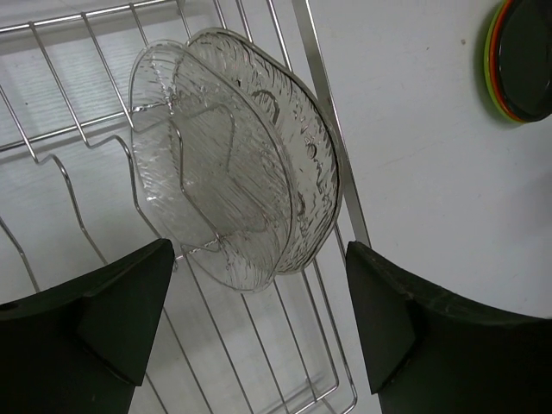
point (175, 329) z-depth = 0.284m.
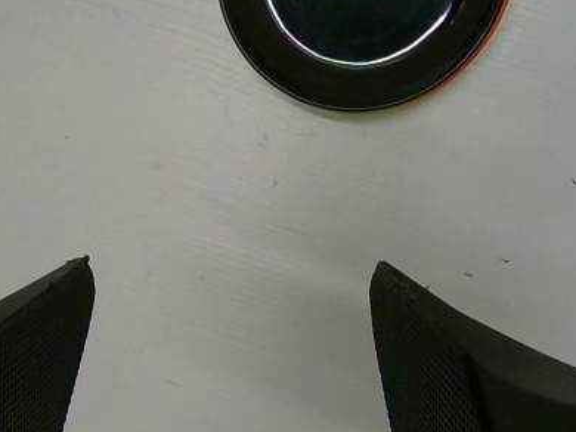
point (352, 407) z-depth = 0.379m.
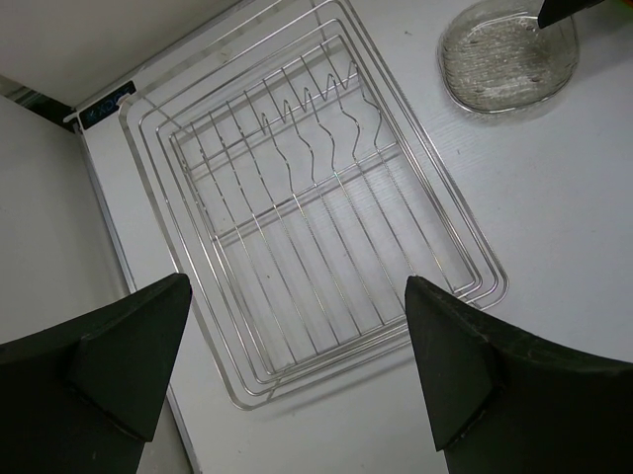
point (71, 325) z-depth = 0.093m.
